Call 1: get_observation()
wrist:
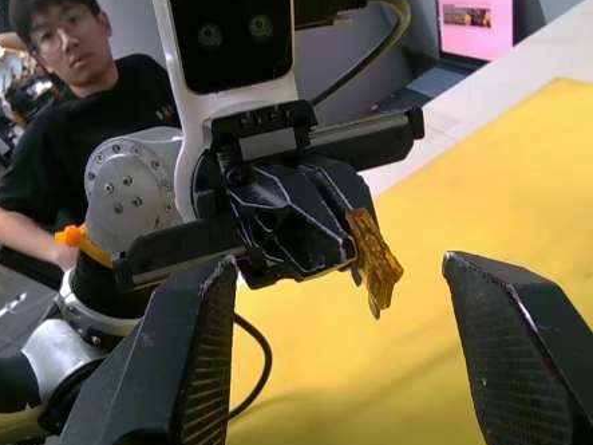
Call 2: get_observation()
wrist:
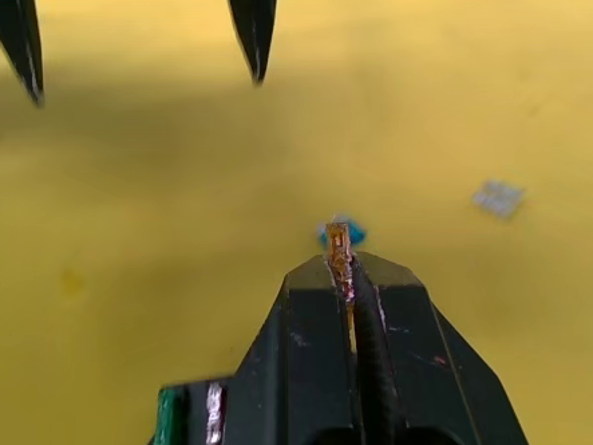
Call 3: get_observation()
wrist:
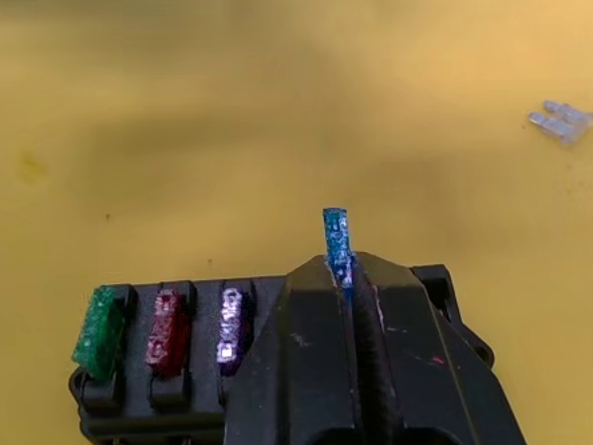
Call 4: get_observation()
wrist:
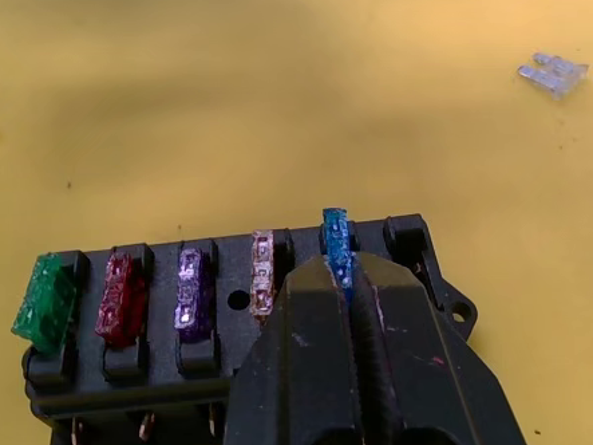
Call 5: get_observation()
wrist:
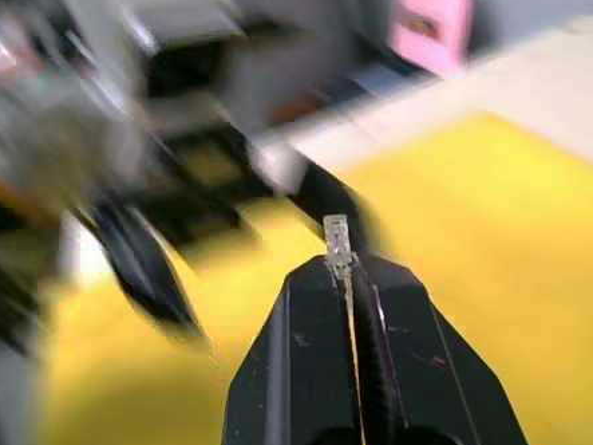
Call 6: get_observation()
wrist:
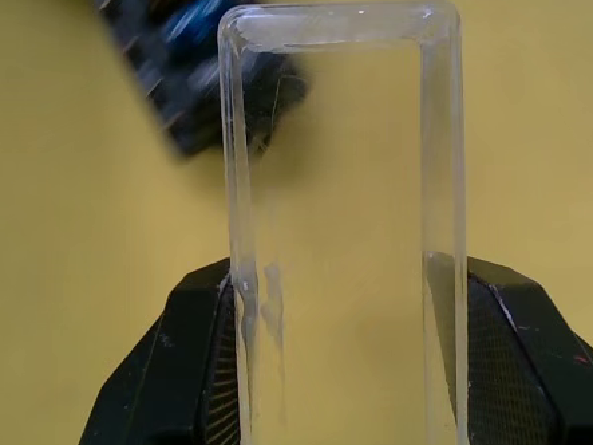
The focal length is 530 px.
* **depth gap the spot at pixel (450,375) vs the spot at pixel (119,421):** 2.5 centimeters
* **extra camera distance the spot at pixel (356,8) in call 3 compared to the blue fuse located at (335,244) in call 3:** 14.3 centimeters
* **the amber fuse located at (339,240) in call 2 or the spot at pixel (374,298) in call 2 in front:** the spot at pixel (374,298) in call 2
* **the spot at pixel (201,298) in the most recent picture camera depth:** 7.5 centimeters
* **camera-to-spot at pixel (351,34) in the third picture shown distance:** 23.7 centimeters
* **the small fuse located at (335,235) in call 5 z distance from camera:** 10.2 centimeters
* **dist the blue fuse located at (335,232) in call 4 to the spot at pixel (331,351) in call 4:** 4.8 centimeters
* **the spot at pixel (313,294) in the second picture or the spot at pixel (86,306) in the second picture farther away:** the spot at pixel (86,306) in the second picture
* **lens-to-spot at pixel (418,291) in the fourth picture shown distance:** 7.9 centimeters
